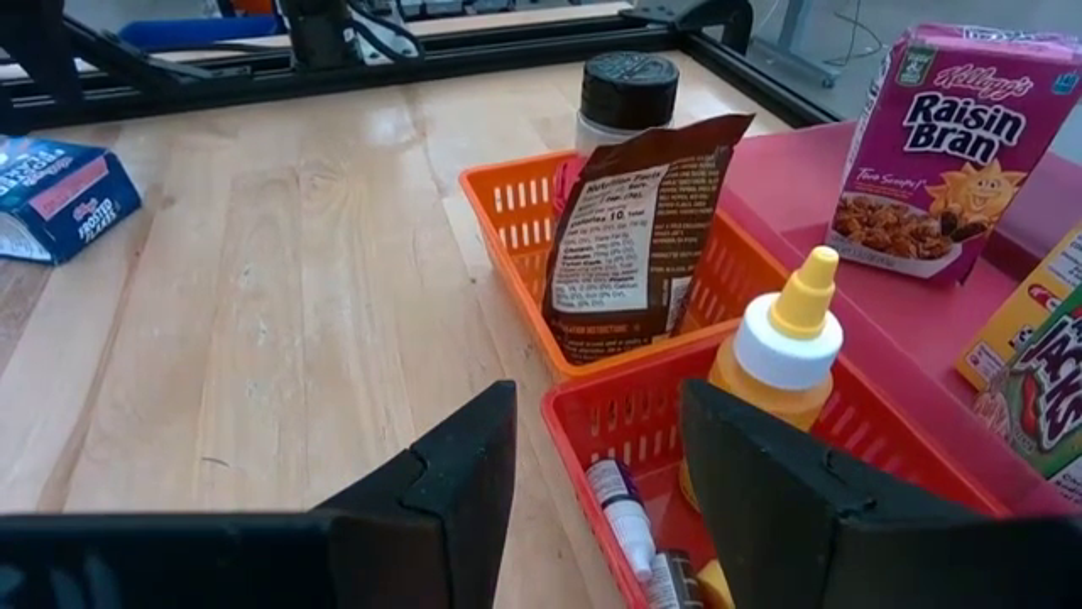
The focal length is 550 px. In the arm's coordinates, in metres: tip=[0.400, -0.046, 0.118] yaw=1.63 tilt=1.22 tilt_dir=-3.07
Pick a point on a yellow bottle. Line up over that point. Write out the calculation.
Yellow bottle: pixel (781, 366)
Where the gripper would land: (588, 553)
Offset right in the image ≈ 0.054 m
Offset up in the image ≈ 0.032 m
Image right, in the arm's axes = (cos(yaw), sin(yaw)) = (cos(1.63), sin(1.63)) = (-0.059, 0.998)
Image up, in the arm's axes = (-sin(yaw), cos(yaw)) = (-0.998, -0.059)
Move = offset right × image right + offset up × image up = 0.054 × (-0.059, 0.998) + 0.032 × (-0.998, -0.059) = (-0.035, 0.052) m
Goal = tip + move = (0.400, -0.046) + (-0.035, 0.052) = (0.365, 0.006) m
Distance to move = √((-0.035)² + 0.052²) = 0.063 m
Lined up before moving (within 0.02 m)? 0.063 ≥ 0.02, so no
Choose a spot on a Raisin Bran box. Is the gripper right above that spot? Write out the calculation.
Raisin Bran box: pixel (939, 144)
Where the gripper would land: (588, 553)
Offset right in the image ≈ 0.181 m
Offset up in the image ≈ 0.182 m
Image right, in the arm's axes = (cos(yaw), sin(yaw)) = (cos(1.63), sin(1.63)) = (-0.059, 0.998)
Image up, in the arm's axes = (-sin(yaw), cos(yaw)) = (-0.998, -0.059)
Move = offset right × image right + offset up × image up = 0.181 × (-0.059, 0.998) + 0.182 × (-0.998, -0.059) = (-0.192, 0.170) m
Goal = tip + move = (0.400, -0.046) + (-0.192, 0.170) = (0.208, 0.124) m
Distance to move = √((-0.192)² + 0.170²) = 0.256 m
Lined up (within 0.02 m)? 0.256 ≥ 0.02, so no
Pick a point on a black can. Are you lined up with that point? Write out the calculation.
Black can: pixel (626, 85)
Where the gripper would land: (588, 553)
Offset right in the image ≈ 0.025 m
Offset up in the image ≈ 0.174 m
Image right, in the arm's axes = (cos(yaw), sin(yaw)) = (cos(1.63), sin(1.63)) = (-0.059, 0.998)
Image up, in the arm's axes = (-sin(yaw), cos(yaw)) = (-0.998, -0.059)
Move = offset right × image right + offset up × image up = 0.025 × (-0.059, 0.998) + 0.174 × (-0.998, -0.059) = (-0.175, 0.015) m
Goal = tip + move = (0.400, -0.046) + (-0.175, 0.015) = (0.225, -0.031) m
Distance to move = √((-0.175)² + 0.015²) = 0.176 m
Lined up (within 0.02 m)? 0.176 ≥ 0.02, so no
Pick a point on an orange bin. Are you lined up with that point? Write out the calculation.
Orange bin: pixel (526, 213)
Where the gripper would land: (588, 553)
Offset right in the image ≈ -0.023 m
Offset up in the image ≈ 0.205 m
Image right, in the arm's axes = (cos(yaw), sin(yaw)) = (cos(1.63), sin(1.63)) = (-0.059, 0.998)
Image up, in the arm's axes = (-sin(yaw), cos(yaw)) = (-0.998, -0.059)
Move = offset right × image right + offset up × image up = -0.023 × (-0.059, 0.998) + 0.205 × (-0.998, -0.059) = (-0.203, -0.035) m
Goal = tip + move = (0.400, -0.046) + (-0.203, -0.035) = (0.197, -0.081) m
Distance to move = √((-0.203)² + (-0.035)²) = 0.206 m
Lined up (within 0.02 m)? 0.206 ≥ 0.02, so no
